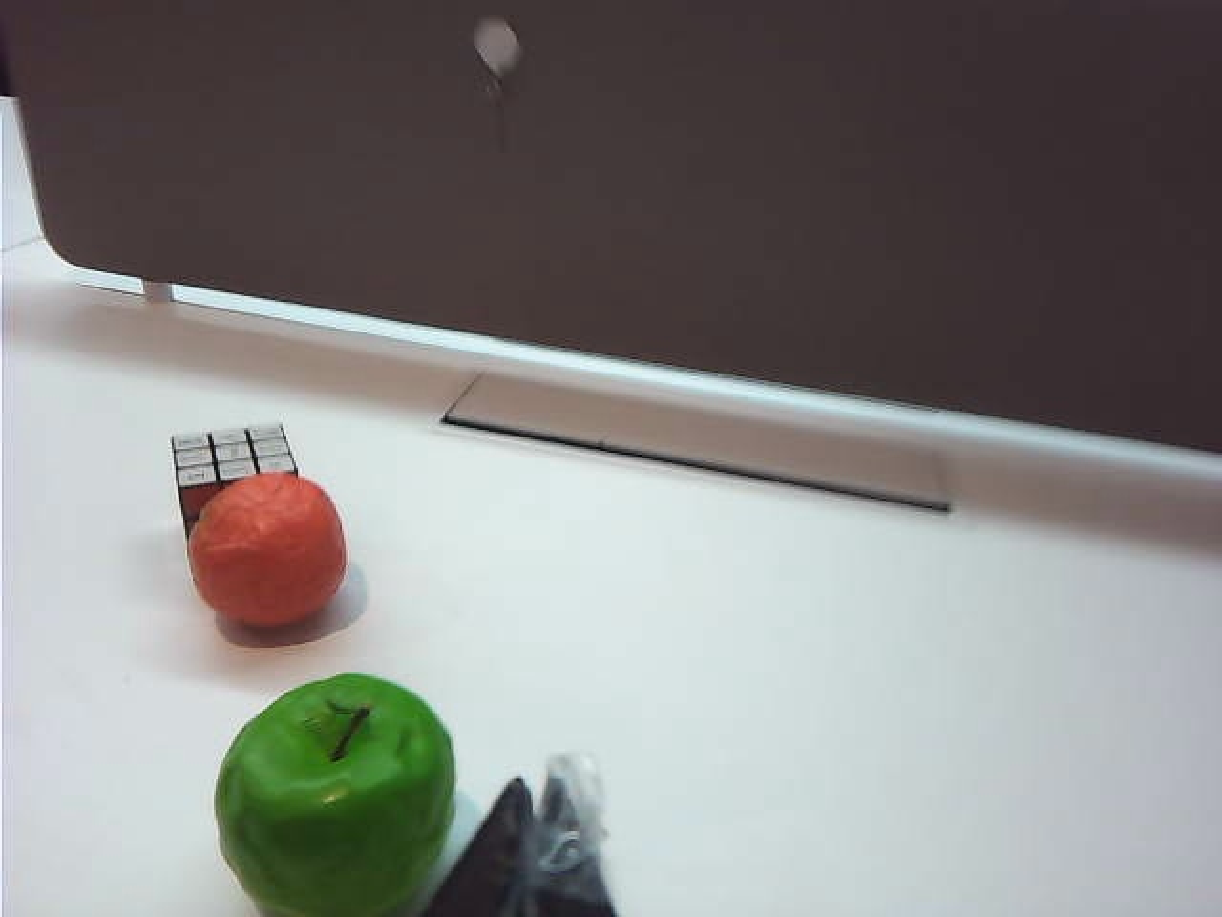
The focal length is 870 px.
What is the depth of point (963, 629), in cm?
49.7
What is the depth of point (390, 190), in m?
0.696
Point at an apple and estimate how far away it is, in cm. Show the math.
Pixel: (337, 778)
Opposite edges: (216, 795), (451, 795)
Size in pixels = 451 - 216 = 235 px
Real size ≈ 7.5 cm
Distance from the camera = focal length * real size / size in pixels = 870 * 7.5 / 235 = 27.8 cm
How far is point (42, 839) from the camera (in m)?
0.326
